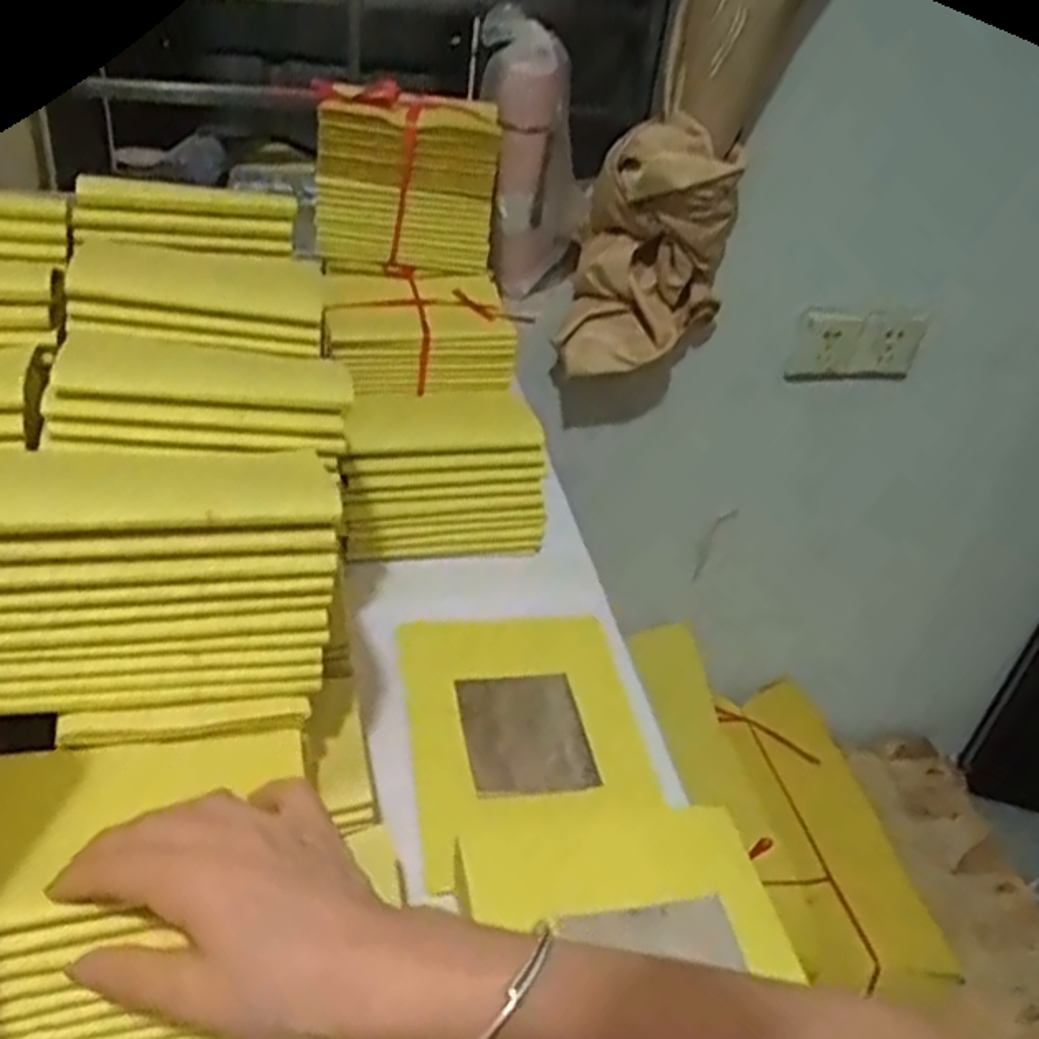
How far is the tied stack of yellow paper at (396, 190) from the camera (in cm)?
91.6
